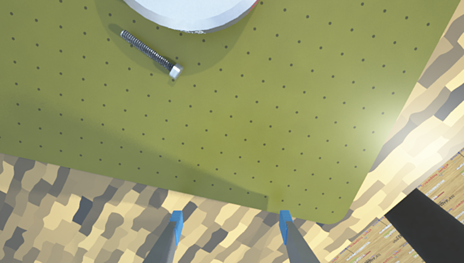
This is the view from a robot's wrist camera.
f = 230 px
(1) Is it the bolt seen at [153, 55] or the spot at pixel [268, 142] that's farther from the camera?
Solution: the spot at pixel [268, 142]
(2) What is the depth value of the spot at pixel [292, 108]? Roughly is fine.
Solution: approx. 15cm
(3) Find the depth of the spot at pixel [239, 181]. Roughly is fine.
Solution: approx. 17cm
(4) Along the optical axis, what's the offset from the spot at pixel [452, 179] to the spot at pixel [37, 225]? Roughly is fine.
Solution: approx. -70cm
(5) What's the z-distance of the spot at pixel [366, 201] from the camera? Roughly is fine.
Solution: approx. 18cm
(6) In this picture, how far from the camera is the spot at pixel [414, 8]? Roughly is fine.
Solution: approx. 13cm
